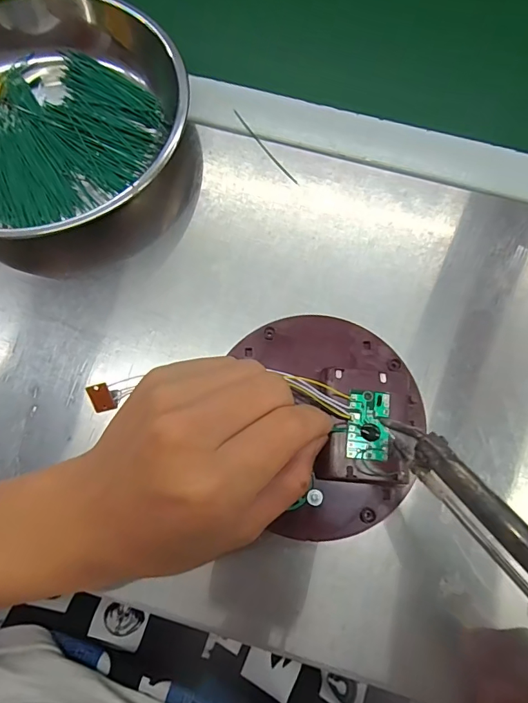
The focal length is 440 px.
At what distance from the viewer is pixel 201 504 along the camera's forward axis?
0.159 metres

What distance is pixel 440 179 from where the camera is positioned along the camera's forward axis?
299 mm

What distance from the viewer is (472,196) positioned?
294 millimetres

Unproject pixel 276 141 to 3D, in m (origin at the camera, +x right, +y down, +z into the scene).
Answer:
(0.009, -0.146, 0.306)

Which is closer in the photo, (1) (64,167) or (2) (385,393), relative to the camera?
(2) (385,393)

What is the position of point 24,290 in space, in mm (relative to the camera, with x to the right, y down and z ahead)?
(-149, -38, 275)

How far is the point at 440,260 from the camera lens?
28.0cm

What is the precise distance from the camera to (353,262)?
0.913 ft

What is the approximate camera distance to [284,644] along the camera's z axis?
0.498 meters

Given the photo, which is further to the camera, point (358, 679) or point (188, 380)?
point (358, 679)

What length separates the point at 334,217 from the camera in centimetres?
28.7

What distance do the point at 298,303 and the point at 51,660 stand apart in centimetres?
30.2

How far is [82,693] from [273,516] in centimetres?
22.0

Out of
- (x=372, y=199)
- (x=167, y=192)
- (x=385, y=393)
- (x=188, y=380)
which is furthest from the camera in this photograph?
(x=167, y=192)

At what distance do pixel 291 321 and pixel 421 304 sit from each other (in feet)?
0.270

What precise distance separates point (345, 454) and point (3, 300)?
223 millimetres

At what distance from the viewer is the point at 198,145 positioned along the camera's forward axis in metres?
0.317

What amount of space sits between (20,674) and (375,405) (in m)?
0.307

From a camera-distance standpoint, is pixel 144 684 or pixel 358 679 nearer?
pixel 144 684

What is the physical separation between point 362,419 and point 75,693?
27.3cm

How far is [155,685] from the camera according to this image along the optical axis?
30.1 cm

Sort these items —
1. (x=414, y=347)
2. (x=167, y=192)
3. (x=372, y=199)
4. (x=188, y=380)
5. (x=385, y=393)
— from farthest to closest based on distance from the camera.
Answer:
(x=167, y=192) → (x=372, y=199) → (x=414, y=347) → (x=385, y=393) → (x=188, y=380)

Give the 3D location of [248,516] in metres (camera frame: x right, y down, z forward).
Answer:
(-0.007, 0.074, 0.197)
